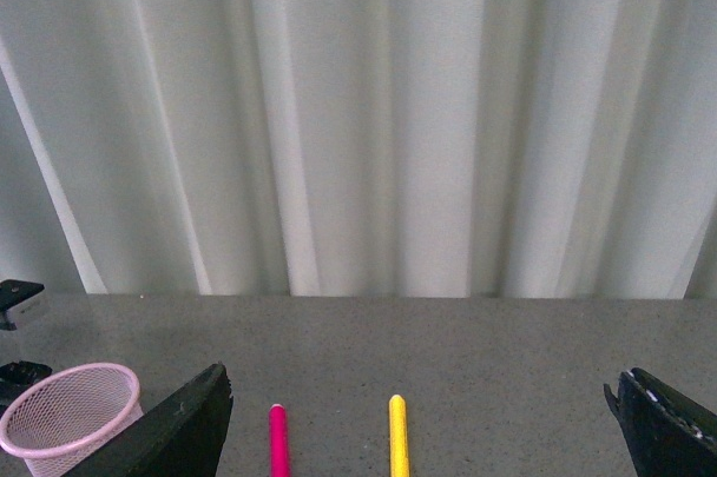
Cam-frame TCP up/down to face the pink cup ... down
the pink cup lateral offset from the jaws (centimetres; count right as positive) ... -25.8
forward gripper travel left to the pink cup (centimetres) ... 18.4
